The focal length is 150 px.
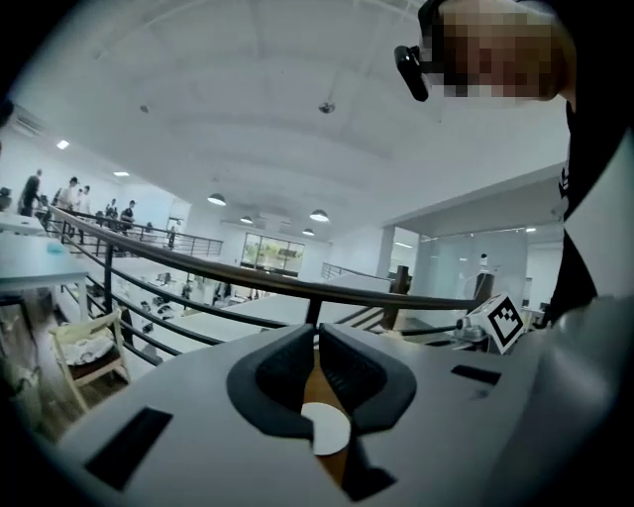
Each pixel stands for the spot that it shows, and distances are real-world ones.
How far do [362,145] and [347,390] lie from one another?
3.712 m

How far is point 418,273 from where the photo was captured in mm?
3701

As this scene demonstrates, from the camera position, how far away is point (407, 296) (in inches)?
30.57

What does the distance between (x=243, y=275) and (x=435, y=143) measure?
3196mm

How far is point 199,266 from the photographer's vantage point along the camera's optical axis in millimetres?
587

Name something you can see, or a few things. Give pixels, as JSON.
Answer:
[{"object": "plate", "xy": [324, 430]}]

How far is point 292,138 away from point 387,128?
1.990 metres

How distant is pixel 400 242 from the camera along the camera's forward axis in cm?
375.3

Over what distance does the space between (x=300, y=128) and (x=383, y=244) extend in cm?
320.3

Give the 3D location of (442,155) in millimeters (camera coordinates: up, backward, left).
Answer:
(1493, -1677, -1944)

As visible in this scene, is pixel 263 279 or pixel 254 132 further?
pixel 254 132

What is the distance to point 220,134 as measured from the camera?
2585 millimetres

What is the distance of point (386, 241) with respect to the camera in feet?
11.440

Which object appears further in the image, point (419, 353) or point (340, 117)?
point (340, 117)

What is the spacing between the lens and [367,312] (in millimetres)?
2362

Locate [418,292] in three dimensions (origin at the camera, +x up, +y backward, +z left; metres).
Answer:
(-1.141, -3.678, -2.866)

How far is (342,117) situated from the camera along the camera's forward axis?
7.203 ft

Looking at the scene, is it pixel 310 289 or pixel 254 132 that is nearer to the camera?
pixel 310 289
